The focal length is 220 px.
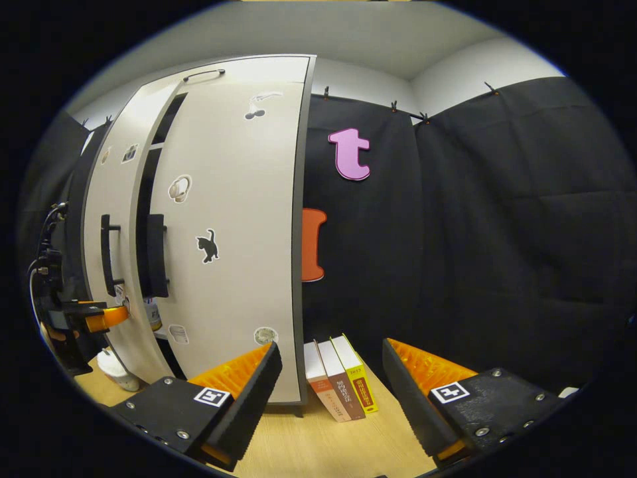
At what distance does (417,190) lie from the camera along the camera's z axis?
1.019 m

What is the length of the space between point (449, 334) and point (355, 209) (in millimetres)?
843

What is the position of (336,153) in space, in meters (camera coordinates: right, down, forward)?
(0.084, -0.489, 0.984)

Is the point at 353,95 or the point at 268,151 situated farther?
the point at 353,95

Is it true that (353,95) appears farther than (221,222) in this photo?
Yes

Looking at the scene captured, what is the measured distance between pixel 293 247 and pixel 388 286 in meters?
0.787

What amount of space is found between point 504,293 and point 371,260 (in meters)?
0.648

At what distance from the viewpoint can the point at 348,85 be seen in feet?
3.582

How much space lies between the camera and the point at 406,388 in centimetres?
8.0

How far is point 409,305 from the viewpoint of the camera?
3.273 ft

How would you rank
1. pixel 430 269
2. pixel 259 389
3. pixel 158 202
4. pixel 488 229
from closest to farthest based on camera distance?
pixel 259 389 < pixel 158 202 < pixel 488 229 < pixel 430 269

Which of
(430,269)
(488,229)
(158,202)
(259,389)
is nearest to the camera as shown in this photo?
(259,389)

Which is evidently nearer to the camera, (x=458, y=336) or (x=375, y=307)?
(x=458, y=336)

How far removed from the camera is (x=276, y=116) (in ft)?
1.106

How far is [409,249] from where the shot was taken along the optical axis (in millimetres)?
1000

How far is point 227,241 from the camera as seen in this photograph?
0.323m

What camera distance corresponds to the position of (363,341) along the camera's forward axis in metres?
0.972

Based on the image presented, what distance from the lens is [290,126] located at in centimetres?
34.5

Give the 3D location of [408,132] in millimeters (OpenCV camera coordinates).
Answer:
(532, -737, 1039)

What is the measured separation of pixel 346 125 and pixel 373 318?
3.907 feet

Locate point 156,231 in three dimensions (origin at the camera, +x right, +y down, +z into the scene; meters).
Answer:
(-0.247, -0.015, 0.251)

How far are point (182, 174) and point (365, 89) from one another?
146.8 cm

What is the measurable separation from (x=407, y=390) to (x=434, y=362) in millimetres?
29
